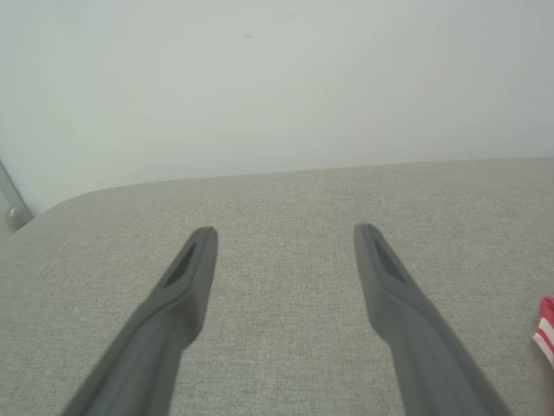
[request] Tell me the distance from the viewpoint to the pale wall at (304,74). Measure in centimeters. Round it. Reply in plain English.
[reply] The photo places the pale wall at (304,74) at a depth of 58 centimetres.
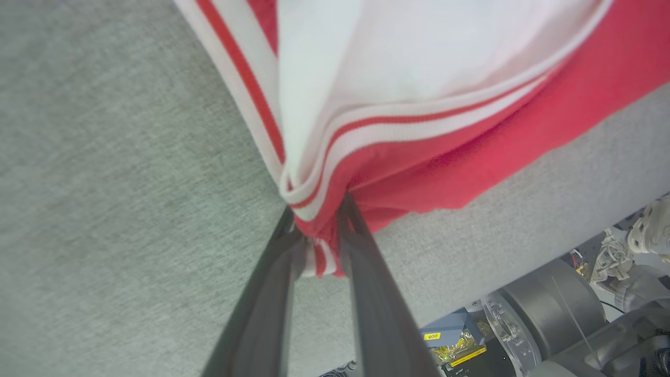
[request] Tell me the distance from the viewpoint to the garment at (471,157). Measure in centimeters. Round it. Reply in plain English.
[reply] The photo places the garment at (471,157) at a depth of 10 centimetres.
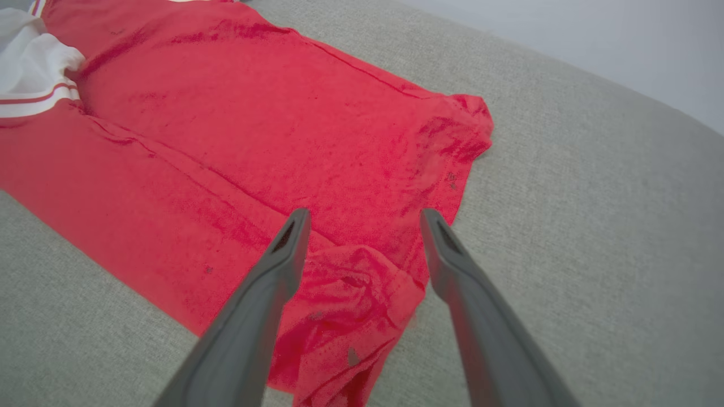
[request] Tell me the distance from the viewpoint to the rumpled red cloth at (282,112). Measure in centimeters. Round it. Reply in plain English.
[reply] The photo places the rumpled red cloth at (282,112) at a depth of 22 centimetres.
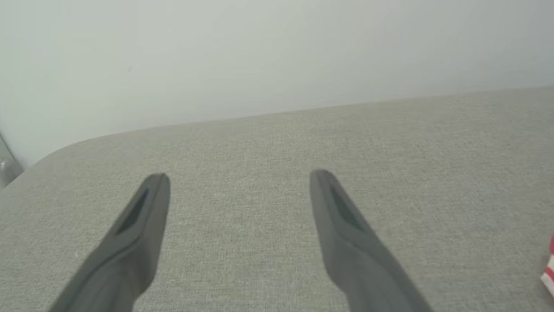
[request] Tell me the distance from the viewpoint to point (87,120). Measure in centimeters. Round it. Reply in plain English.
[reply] The photo places point (87,120) at a depth of 72 centimetres.
